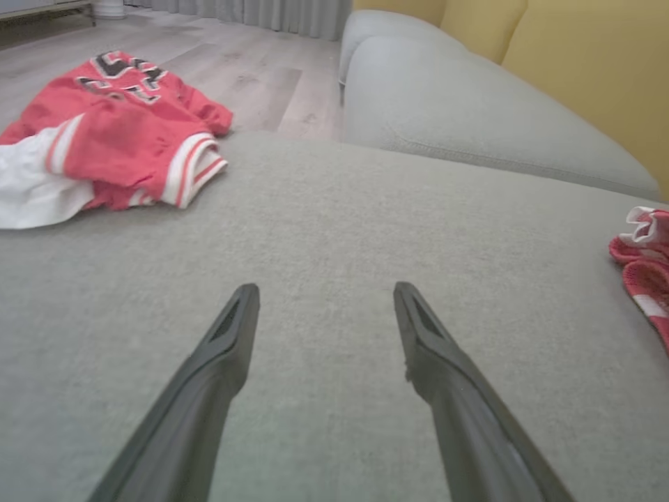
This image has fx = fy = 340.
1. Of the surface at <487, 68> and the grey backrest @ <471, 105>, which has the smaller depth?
The grey backrest @ <471, 105>.
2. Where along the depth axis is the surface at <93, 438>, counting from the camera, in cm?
About 12.8 centimeters.
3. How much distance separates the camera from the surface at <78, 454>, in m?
About 0.123 meters.
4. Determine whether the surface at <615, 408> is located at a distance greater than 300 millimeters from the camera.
No.
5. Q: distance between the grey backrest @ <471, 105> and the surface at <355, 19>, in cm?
About 168.3 centimeters.
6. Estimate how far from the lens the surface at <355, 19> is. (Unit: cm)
About 198.2 centimeters.
